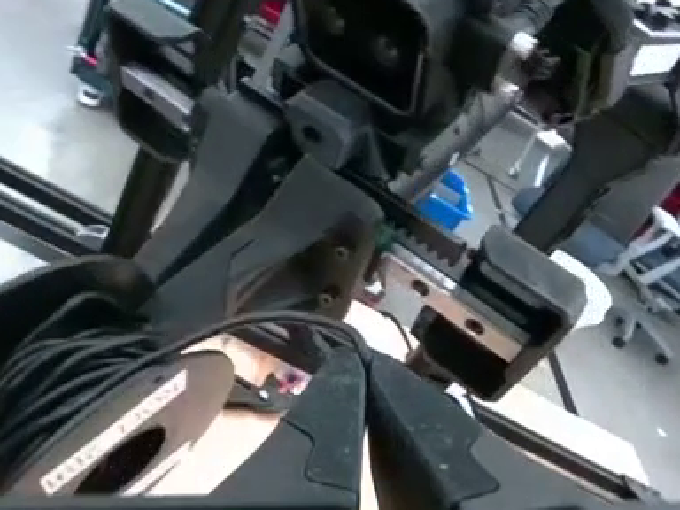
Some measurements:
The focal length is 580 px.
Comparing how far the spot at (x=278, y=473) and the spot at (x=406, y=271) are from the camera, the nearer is the spot at (x=278, y=473).
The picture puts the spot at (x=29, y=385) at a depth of 10.2 cm.
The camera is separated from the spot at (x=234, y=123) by 16.2 cm.
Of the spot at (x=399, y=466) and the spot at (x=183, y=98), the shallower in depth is the spot at (x=399, y=466).
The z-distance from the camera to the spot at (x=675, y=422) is 291.4 cm.
